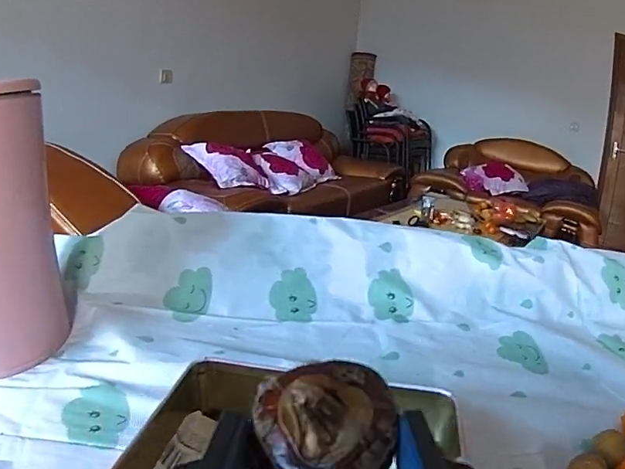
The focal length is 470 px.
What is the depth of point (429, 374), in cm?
34.8
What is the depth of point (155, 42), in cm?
247.1
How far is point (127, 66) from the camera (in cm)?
235.7
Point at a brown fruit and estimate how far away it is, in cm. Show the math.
Position in the image: (323, 437)
Edge pixels: (253, 438), (396, 438)
Apparent size = 396 - 253 = 143 px
Physical size: about 3.4 cm
Distance from the camera = focal length * physical size / apparent size = 470 * 3.4 / 143 = 11.2 cm
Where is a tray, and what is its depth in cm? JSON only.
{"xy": [151, 441], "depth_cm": 21.2}
